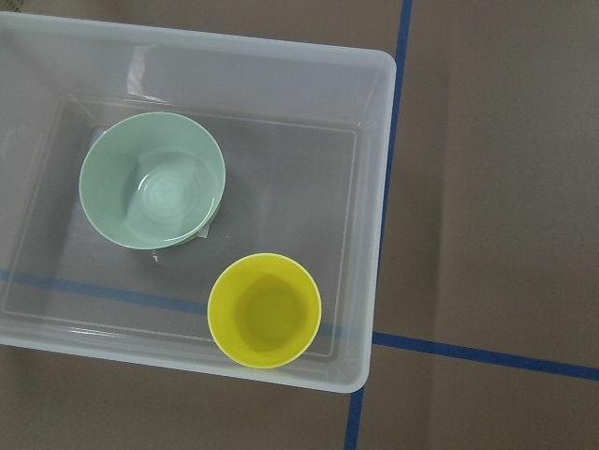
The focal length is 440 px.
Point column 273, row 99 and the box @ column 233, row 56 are 0.060 m apart.
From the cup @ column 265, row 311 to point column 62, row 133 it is 0.260 m.
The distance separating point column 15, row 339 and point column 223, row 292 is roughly 0.140 m.
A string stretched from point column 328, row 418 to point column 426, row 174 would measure 0.229 m.
